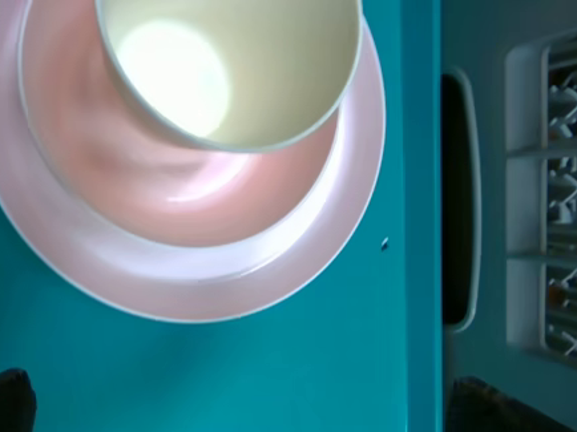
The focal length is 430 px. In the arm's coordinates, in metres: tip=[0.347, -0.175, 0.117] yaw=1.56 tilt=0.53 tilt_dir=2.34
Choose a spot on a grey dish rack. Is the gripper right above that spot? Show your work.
Grey dish rack: at (555, 334)
Going straight down, the gripper lands at: (148, 293)
Offset right in the image ~ 0.199 m
Offset up in the image ~ -0.026 m
Image right, in the arm's axes = (cos(yaw), sin(yaw)) = (cos(1.56), sin(1.56)) = (0.011, 1.000)
Image up, in the arm's axes = (-sin(yaw), cos(yaw)) = (-1.000, 0.011)
Move = offset right * image right + offset up * image up = 0.199 * (0.011, 1.000) + (-0.026) * (-1.000, 0.011) = (0.028, 0.199) m
Target = tip + move = (0.347, -0.175) + (0.028, 0.199) = (0.375, 0.024) m
Distance to move = sqrt(0.028**2 + 0.199**2) = 0.201 m
Lined up (within 0.02 m)? 0.201 >= 0.02, so no
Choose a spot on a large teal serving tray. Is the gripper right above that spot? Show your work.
Large teal serving tray: at (289, 392)
Going straight down, the gripper lands at: (148, 293)
Offset right in the image ~ 0.082 m
Offset up in the image ~ -0.067 m
Image right, in the arm's axes = (cos(yaw), sin(yaw)) = (cos(1.56), sin(1.56)) = (0.011, 1.000)
Image up, in the arm's axes = (-sin(yaw), cos(yaw)) = (-1.000, 0.011)
Move = offset right * image right + offset up * image up = 0.082 * (0.011, 1.000) + (-0.067) * (-1.000, 0.011) = (0.068, 0.081) m
Target = tip + move = (0.347, -0.175) + (0.068, 0.081) = (0.415, -0.094) m
Distance to move = sqrt(0.068**2 + 0.081**2) = 0.106 m
Lined up (within 0.02 m)? 0.106 >= 0.02, so no
